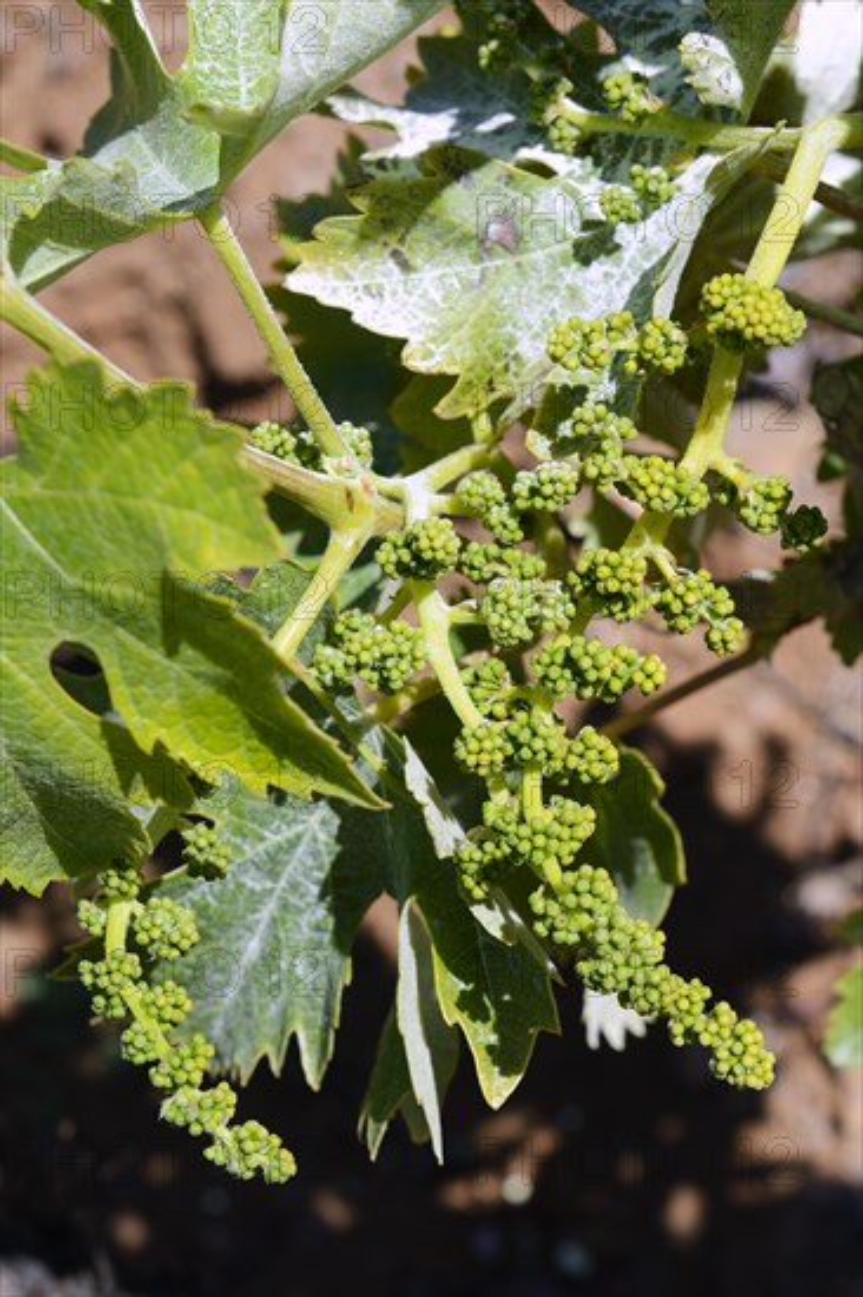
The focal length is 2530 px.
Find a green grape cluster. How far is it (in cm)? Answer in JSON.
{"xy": [168, 1019], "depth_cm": 34.9}
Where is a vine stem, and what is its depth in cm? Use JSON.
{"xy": [767, 279], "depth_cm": 34.8}
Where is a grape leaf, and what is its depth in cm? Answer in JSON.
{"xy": [482, 270], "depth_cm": 38.2}
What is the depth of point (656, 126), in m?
0.373
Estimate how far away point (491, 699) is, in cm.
34.9
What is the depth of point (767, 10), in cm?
36.3
